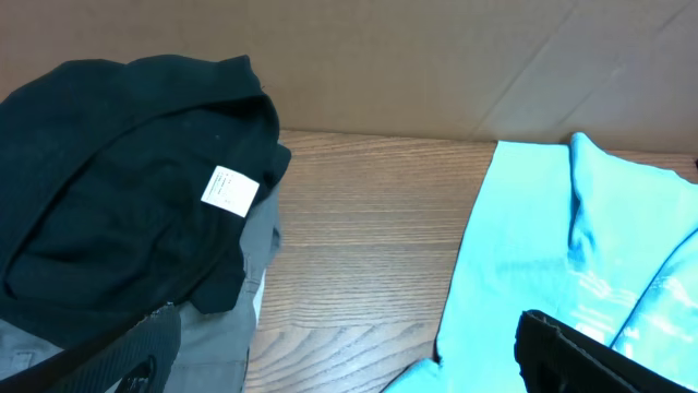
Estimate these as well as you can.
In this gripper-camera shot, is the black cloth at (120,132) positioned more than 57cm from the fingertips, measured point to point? No.
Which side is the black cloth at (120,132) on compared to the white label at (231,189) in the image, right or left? Left.
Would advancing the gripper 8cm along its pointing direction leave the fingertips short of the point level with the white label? Yes.
